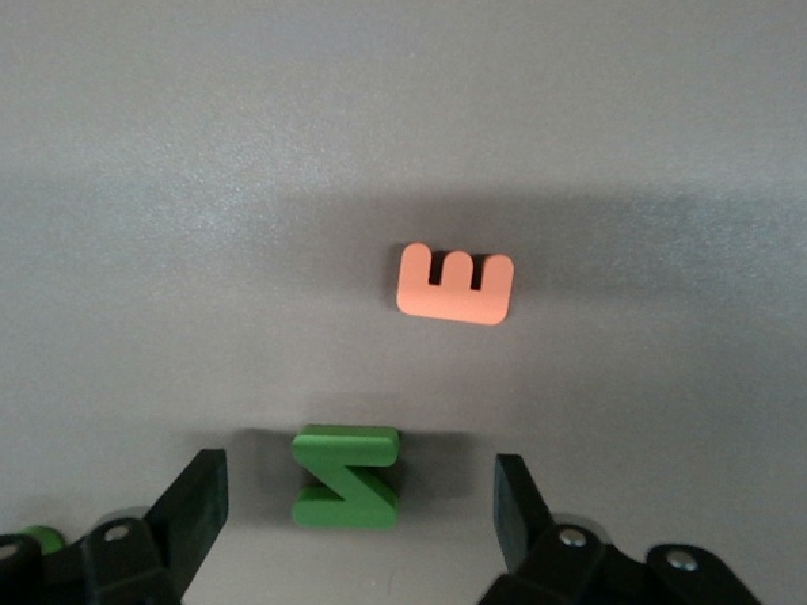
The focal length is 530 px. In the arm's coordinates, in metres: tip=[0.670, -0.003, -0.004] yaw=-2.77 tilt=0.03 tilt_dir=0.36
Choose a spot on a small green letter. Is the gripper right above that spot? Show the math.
Small green letter: at (354, 499)
Where the gripper would land: (360, 483)
Offset right in the image ≈ -0.001 m
Offset up in the image ≈ -0.002 m
Image right, in the arm's axes = (cos(yaw), sin(yaw)) = (cos(-2.77), sin(-2.77)) = (-0.932, -0.363)
Image up, in the arm's axes = (-sin(yaw), cos(yaw)) = (0.363, -0.932)
Move = offset right × image right + offset up × image up = -0.001 × (-0.932, -0.363) + (-0.002) × (0.363, -0.932) = (0.000, 0.002) m
New position = tip + move = (0.670, -0.003) + (0.000, 0.002) = (0.670, -0.001) m
Distance to move = √(0.000² + 0.002²) = 0.002 m
Lined up (within 0.02 m)? 0.002 < 0.02, so yes
